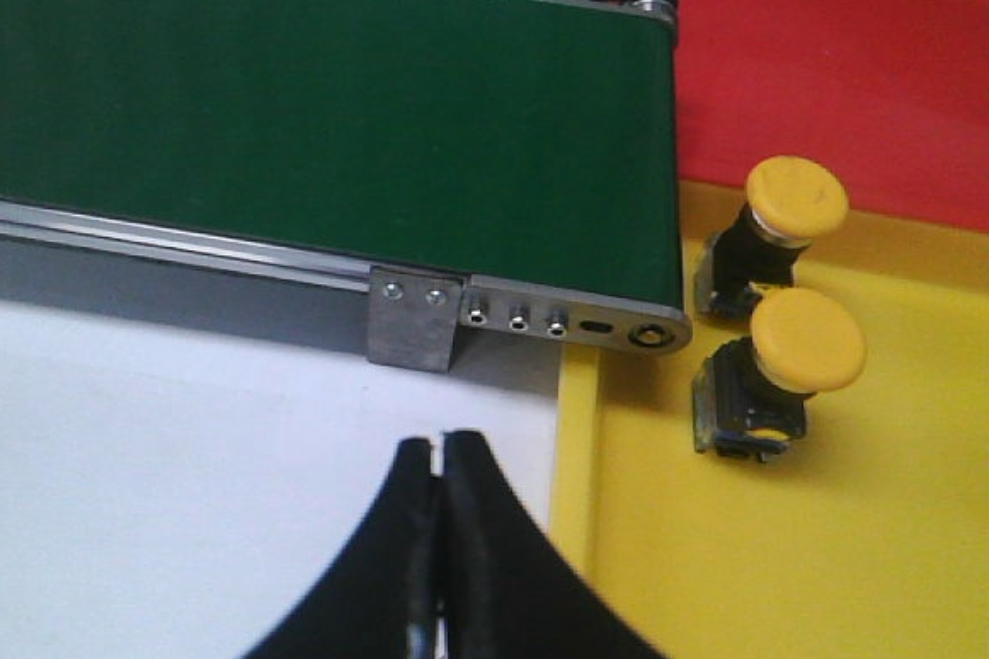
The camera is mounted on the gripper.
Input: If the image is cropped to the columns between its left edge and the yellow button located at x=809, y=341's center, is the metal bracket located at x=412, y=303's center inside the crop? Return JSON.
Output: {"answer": "yes"}
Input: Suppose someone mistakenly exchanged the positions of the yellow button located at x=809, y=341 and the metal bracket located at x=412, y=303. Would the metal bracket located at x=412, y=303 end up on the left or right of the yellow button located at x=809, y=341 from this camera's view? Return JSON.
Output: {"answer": "right"}
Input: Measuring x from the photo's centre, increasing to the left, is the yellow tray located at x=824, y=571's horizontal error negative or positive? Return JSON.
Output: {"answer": "negative"}
